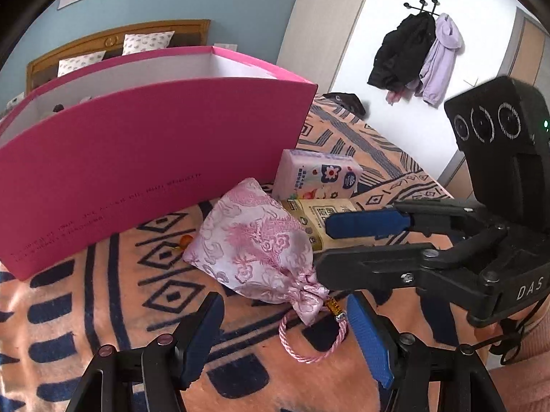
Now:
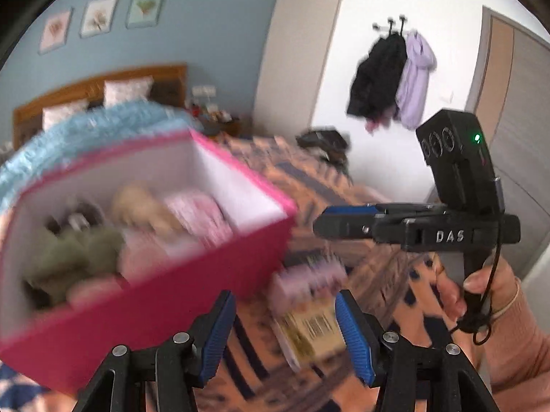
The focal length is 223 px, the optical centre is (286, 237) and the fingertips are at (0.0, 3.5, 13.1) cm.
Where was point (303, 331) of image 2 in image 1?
[310, 217]
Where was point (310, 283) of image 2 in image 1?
[323, 164]
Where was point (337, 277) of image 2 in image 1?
[352, 170]
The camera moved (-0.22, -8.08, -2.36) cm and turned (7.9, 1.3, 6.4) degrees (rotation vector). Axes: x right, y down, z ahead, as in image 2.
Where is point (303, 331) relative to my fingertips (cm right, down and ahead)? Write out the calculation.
Same point in image 1: (310, 217)
Lens distortion: too large to triangulate
Depth by eye ~ 19.2 cm
Right of the camera ~ 1.6 cm
Down from the camera ~ 8.6 cm
Offset = (right, down, depth) - fingertips = (1.6, 8.6, 19.2) - (0.0, 3.5, 13.1) = (1.6, 5.1, 6.1) cm
Between the fingers? no
